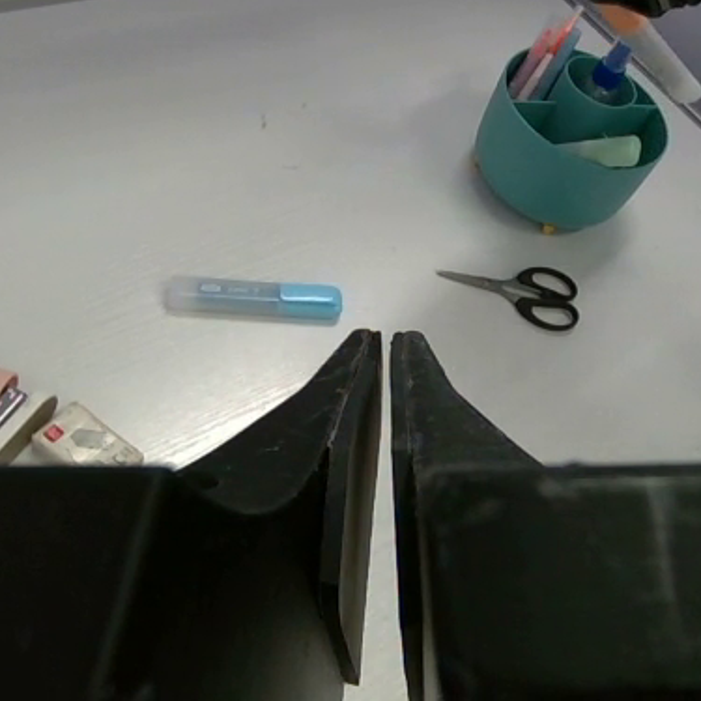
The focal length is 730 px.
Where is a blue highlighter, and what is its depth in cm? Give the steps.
Position in the image: (189, 294)
Edges: (165, 293), (340, 303)
Size in pixels = sqrt((340 - 165)^2 + (303 - 293)^2) = 175 px
Real size ≈ 11.7 cm
Depth = focal length * real size / size in pixels = 730 * 11.7 / 175 = 48.8 cm
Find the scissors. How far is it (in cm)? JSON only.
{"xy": [533, 300], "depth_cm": 57.7}
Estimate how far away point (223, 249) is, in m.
0.523
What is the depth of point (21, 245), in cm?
47.8
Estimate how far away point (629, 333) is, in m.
0.589
